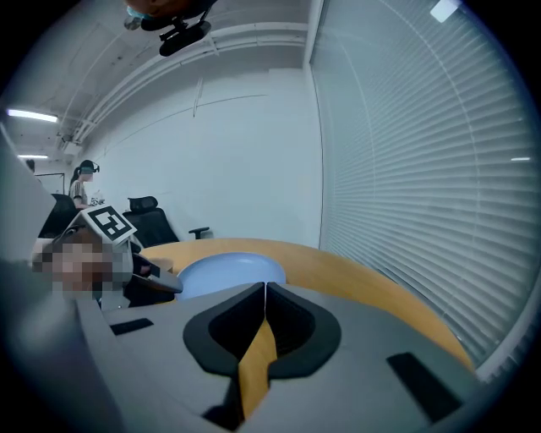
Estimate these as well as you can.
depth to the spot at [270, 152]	1200 millimetres
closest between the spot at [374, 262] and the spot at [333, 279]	The spot at [333, 279]
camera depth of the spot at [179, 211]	1322 millimetres
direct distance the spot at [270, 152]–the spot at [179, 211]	1200 millimetres
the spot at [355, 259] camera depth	530 millimetres
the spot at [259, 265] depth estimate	347 millimetres
